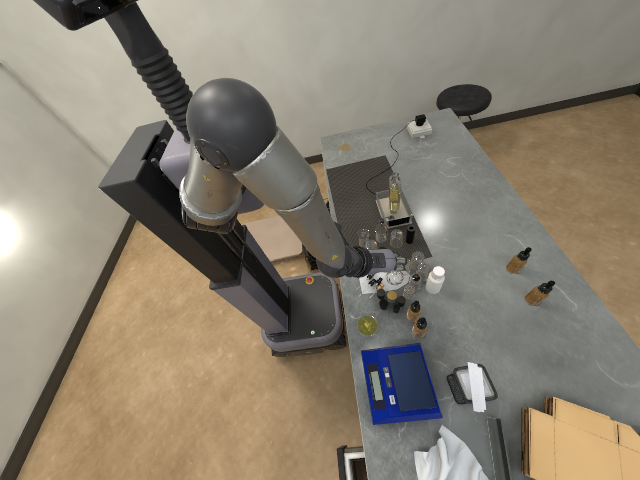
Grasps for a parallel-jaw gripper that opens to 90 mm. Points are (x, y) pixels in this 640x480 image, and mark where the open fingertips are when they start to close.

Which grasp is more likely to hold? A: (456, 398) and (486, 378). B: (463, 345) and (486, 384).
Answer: A

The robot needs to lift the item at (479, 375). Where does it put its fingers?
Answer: [[452, 390], [489, 379]]

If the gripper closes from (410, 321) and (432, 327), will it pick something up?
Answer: Yes

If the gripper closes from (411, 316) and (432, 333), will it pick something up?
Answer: Yes

